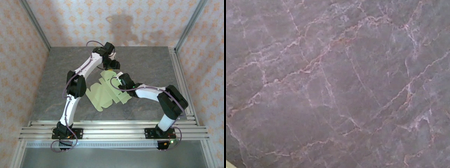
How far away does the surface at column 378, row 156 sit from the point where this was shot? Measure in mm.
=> 229
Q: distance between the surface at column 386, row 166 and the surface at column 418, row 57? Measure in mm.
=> 88
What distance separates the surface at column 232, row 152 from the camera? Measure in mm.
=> 170
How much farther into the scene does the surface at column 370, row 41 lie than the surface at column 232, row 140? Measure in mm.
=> 46
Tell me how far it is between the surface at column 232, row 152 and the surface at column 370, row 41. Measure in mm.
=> 120
